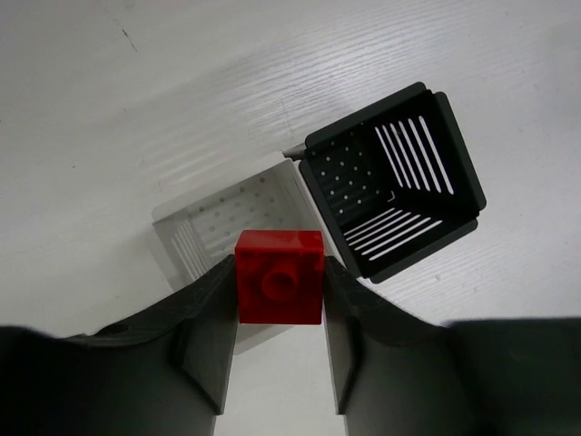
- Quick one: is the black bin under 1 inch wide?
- no
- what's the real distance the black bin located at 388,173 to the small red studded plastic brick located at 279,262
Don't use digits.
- seven inches
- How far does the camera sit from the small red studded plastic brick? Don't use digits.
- five inches
